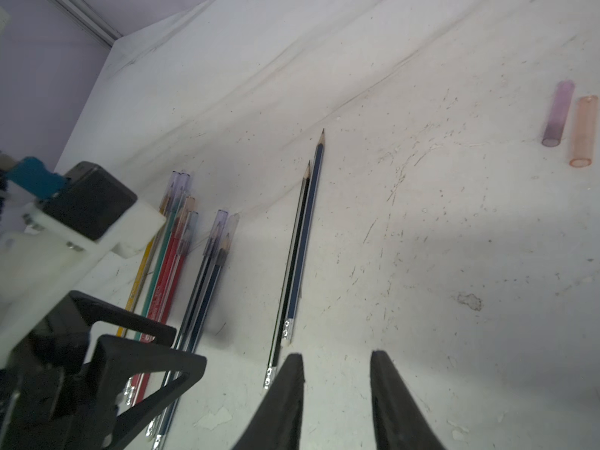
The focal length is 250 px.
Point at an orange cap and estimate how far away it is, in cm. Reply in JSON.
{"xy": [583, 131], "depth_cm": 17.0}
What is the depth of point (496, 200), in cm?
18.0
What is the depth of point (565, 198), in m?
0.165
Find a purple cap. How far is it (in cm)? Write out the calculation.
Pixel: (557, 114)
Edge pixels: (549, 147), (567, 79)
Size in the image = sqrt((567 - 549)^2 + (147 - 79)^2) = 70 px
True size: about 5.2 cm
Depth = focal length * true size / size in the image = 250 * 5.2 / 70 = 18.6 cm
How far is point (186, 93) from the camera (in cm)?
38.0
